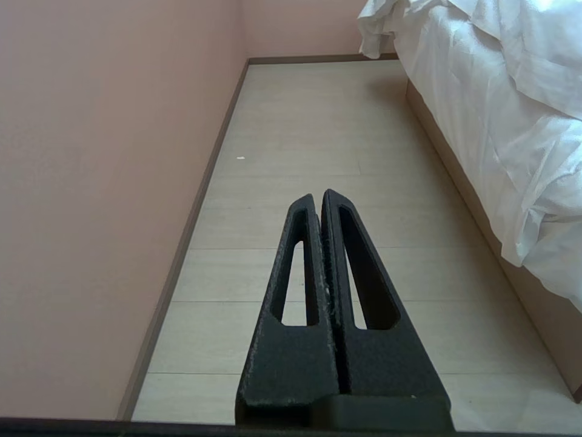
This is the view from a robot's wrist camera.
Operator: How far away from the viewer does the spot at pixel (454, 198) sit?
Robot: 51.0 in
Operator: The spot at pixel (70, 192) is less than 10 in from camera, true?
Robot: no
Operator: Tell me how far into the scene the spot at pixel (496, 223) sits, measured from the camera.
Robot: 26.7 in
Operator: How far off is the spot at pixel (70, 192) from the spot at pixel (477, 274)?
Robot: 37.6 in
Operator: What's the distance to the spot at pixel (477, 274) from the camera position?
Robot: 40.7 in
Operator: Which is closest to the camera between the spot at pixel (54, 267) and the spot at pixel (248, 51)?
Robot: the spot at pixel (54, 267)
